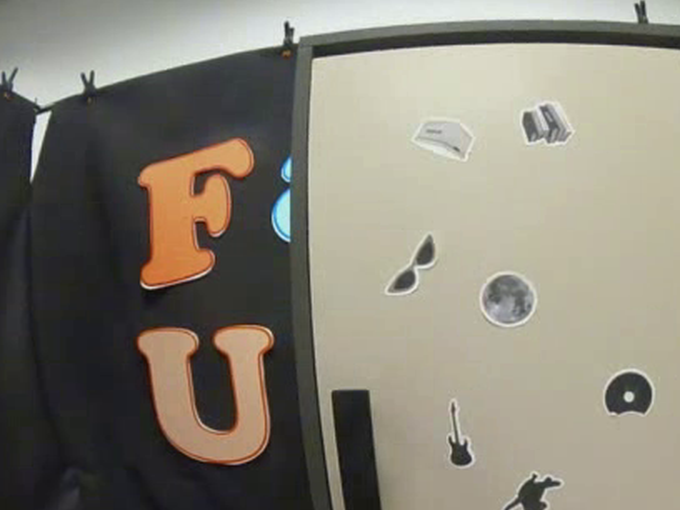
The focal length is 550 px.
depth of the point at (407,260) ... 39.2 centimetres
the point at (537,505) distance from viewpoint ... 33.4 centimetres
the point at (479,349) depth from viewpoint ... 36.8 centimetres
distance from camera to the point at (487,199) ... 38.6 centimetres
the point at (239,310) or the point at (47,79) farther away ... the point at (47,79)
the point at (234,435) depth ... 97.9 centimetres
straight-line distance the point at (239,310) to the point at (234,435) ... 27.0 centimetres
